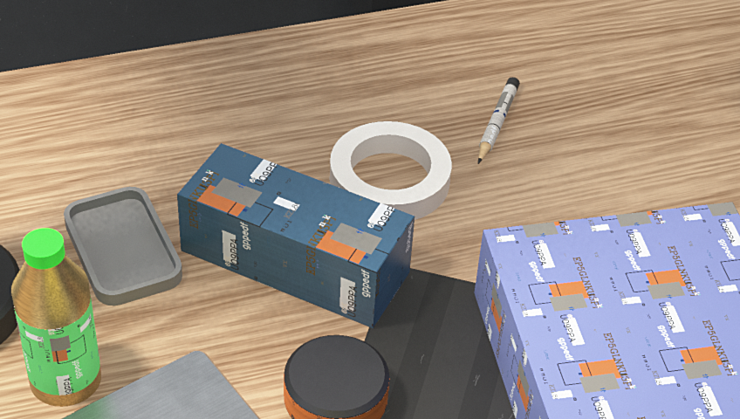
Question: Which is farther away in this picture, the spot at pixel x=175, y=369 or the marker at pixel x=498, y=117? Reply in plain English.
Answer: The marker at pixel x=498, y=117, by depth.

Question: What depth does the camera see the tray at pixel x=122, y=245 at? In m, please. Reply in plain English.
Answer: Estimated at 1.29 m.

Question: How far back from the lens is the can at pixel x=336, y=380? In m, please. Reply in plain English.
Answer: Around 1.15 m.

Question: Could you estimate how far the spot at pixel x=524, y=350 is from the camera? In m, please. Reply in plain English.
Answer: 1.13 m, roughly.

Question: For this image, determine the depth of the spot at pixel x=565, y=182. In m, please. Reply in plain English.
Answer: 1.38 m from the camera.

